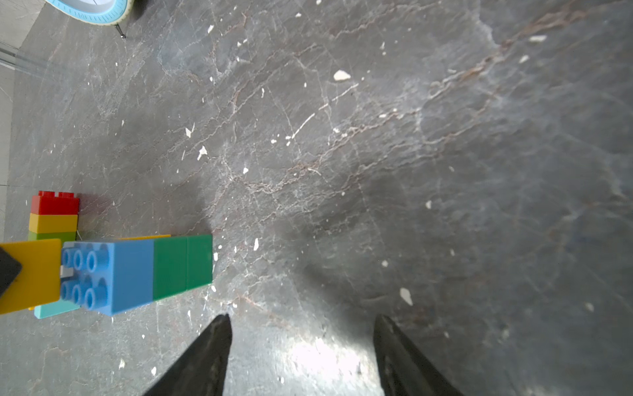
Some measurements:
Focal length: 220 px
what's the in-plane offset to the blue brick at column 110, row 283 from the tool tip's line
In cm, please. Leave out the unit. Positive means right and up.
(-9.4, +0.5)

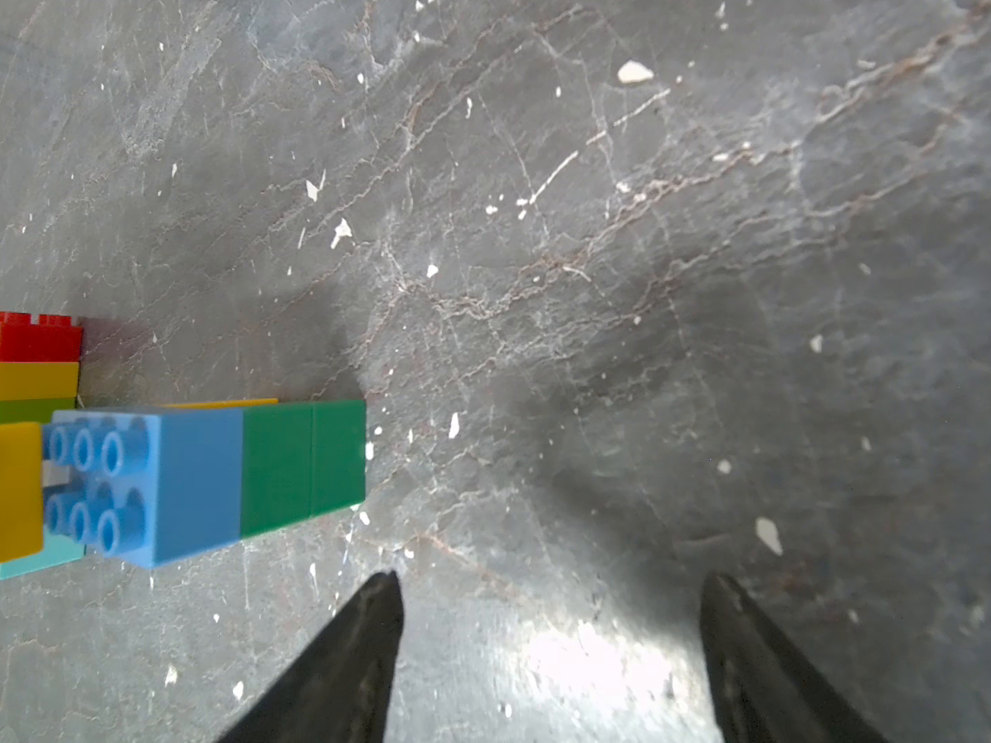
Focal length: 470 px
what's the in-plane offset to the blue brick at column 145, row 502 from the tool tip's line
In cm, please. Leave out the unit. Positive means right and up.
(-9.6, +0.6)

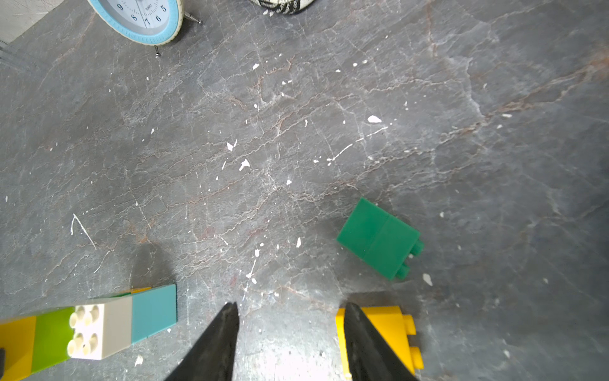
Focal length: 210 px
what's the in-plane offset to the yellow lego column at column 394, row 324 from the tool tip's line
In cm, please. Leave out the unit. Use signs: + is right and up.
(+5.7, -2.9)

